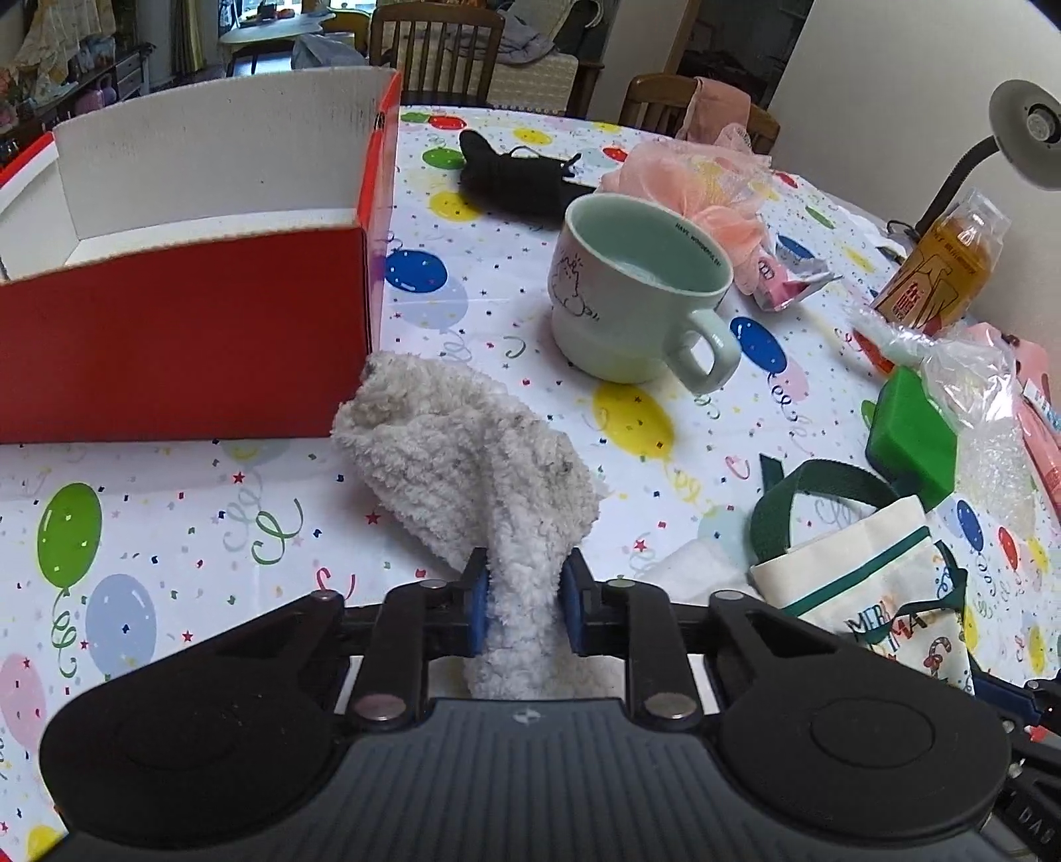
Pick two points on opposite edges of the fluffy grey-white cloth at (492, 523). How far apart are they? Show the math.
True span ~ 5.7 cm
Edges: (436, 555), (590, 470)
Span in pixels = sqrt((590 - 436)**2 + (555 - 470)**2) = 176 px
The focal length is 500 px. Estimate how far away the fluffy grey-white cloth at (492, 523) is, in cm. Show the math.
Distance from the camera = focal length * true span / span in pixels = 500 * 5.7 / 176 = 16.2 cm
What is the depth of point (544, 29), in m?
1.45
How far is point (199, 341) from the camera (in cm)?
14.3
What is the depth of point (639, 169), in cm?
25.9
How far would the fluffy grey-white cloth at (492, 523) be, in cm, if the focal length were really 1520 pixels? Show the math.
Distance from the camera = focal length * true span / span in pixels = 1520 * 5.7 / 176 = 49.2 cm
